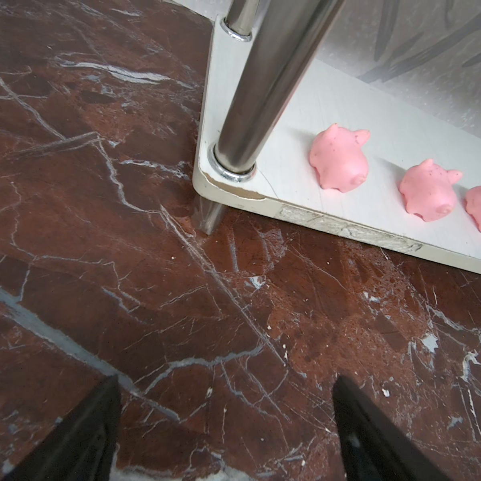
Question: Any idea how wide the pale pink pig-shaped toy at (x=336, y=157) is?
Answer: 3.7 cm

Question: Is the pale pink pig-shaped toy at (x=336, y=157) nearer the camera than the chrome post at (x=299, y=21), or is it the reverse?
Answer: The chrome post

